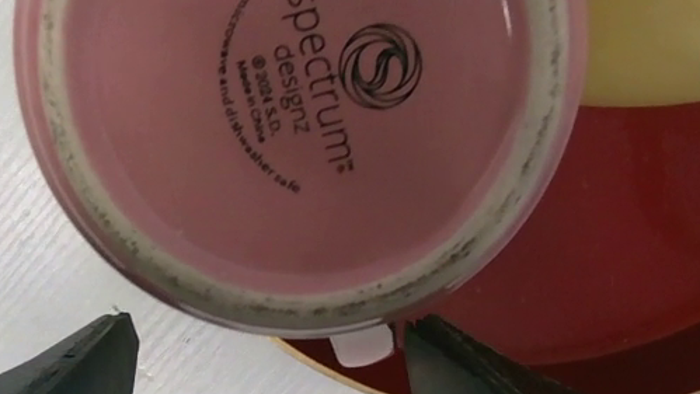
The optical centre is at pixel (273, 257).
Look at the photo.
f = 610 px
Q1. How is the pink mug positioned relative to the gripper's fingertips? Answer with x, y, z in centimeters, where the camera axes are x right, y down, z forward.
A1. [0.6, -4.9, -4.5]

